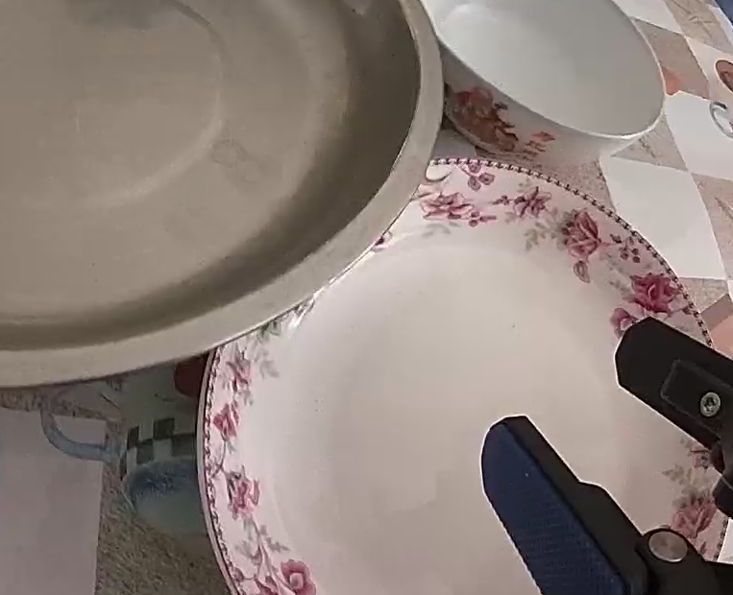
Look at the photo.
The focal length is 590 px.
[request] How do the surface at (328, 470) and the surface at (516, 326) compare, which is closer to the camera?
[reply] The surface at (328, 470)
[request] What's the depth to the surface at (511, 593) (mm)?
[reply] ~162 millimetres
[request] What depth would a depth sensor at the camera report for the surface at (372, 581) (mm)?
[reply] ~154 millimetres
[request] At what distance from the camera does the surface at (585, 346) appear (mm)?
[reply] ~204 millimetres
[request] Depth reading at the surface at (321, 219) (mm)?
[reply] ~157 millimetres
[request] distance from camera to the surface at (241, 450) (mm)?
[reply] ~148 millimetres
